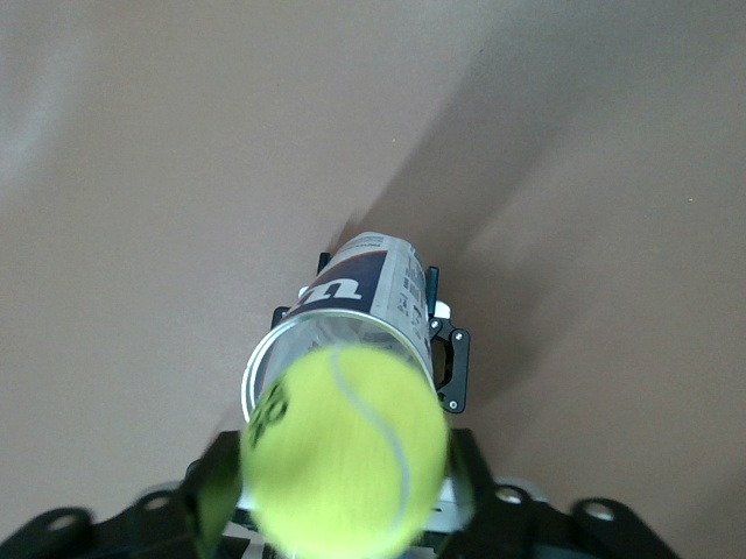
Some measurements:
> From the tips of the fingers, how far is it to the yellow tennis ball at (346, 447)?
About 38 mm.
